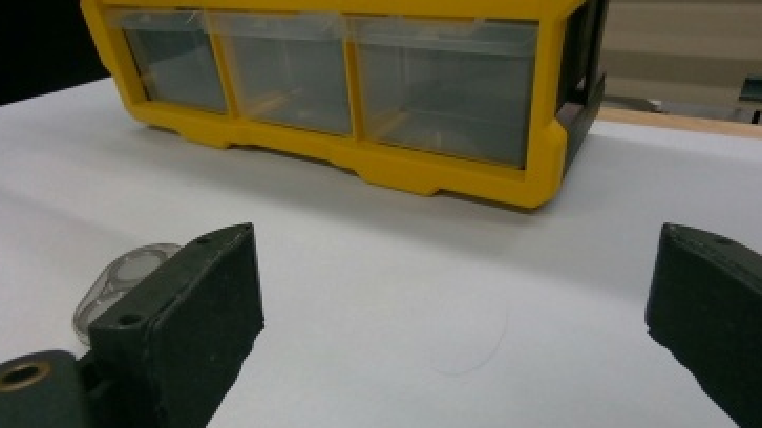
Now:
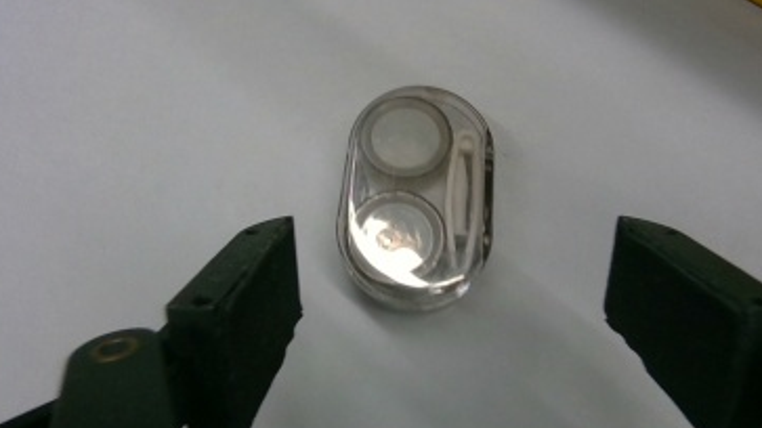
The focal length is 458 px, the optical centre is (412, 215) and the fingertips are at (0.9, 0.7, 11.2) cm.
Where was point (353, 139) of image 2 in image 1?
[104, 273]
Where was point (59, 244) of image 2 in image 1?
out of view
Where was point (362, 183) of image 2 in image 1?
[105, 287]
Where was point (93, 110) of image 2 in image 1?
out of view
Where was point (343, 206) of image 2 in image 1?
[86, 300]
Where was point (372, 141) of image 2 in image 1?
[116, 272]
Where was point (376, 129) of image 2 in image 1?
[121, 268]
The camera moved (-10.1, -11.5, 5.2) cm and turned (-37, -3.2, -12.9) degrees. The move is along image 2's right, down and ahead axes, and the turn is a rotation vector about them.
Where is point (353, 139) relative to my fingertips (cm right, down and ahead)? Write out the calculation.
Same point in image 1: (104, 273)
Lens distortion: small
Without the rotation = (104, 273) rotated by (37, 3.2, 12.9) degrees = (116, -127)
Parallax in y = -127 - 139 = -266 px
Pixels from centre = -127 - 215 = -342 px
Depth = (focal length · move down - pixels from centre · move ahead) / parallax = (458 · (-11.5) - (-342) · 5.2) / (-266) = (-5267 - (-1778.4)) / (-266) = -3488.6 / (-266) = 13.1 cm
Right of the camera = (x - centre x) · depth / focal length = (353 - 412) · 13.1 / 458 = -1.7 cm
Down from the camera = (y - centre y) · depth / focal length = (139 - 215) · 13.1 / 458 = -2.2 cm
Offset = (right, down, depth) - fingertips = (-1.7, -2.2, 13.1) - (0.9, 0.7, 11.2) = (-2.6, -2.9, 1.9) cm
Is that point where the fingertips would close? no
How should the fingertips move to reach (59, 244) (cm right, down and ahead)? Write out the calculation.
Same point in image 1: out of view, so can't triangulate
Estimated depth ≈ 12.8 cm
Right of the camera = (x - centre x) · depth / focal length = (59 - 412) · 12.8 / 458 = -9.9 cm
Down from the camera = (y - centre y) · depth / focal length = (244 - 215) · 12.8 / 458 = 0.8 cm
Offset = (right, down, depth) - fingertips = (-9.9, 0.8, 12.8) - (0.9, 0.7, 11.2) = (-10.8, 0.1, 1.6) cm
Is that point where the fingertips would close? no
